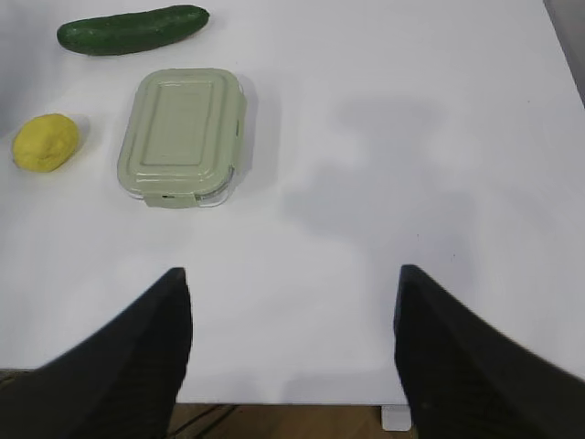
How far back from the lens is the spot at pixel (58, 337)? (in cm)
The depth is 39 centimeters.
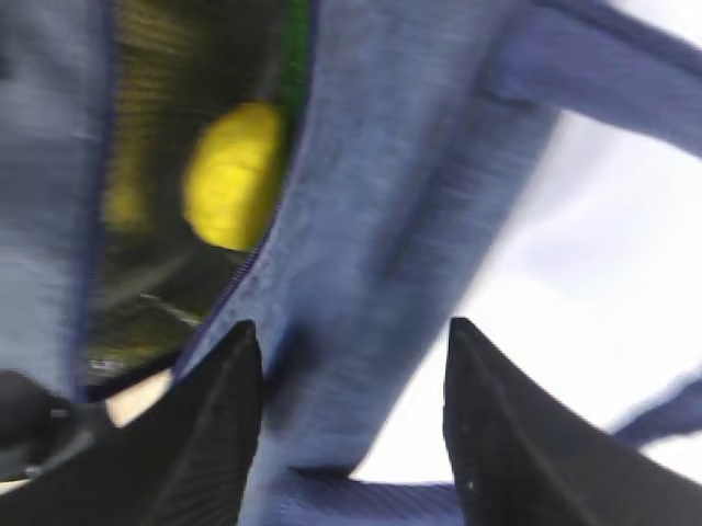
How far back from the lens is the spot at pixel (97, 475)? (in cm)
The depth is 7 centimeters.
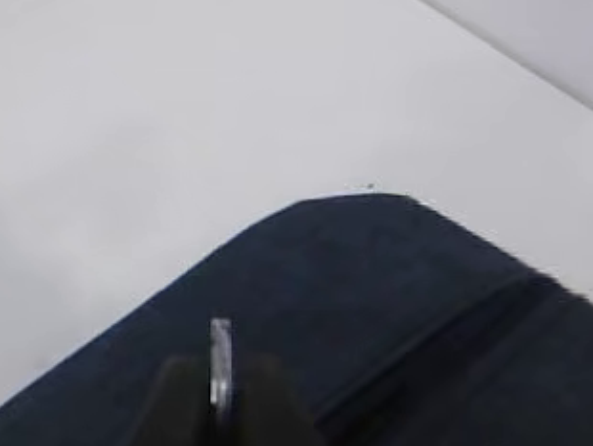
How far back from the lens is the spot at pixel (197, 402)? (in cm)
The depth is 10 centimeters.
